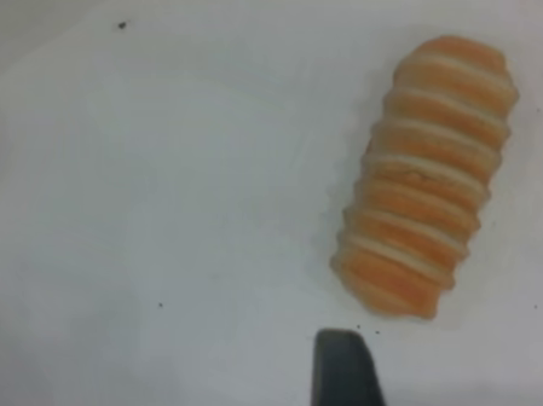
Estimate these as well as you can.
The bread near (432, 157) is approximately 2.5 inches in width.
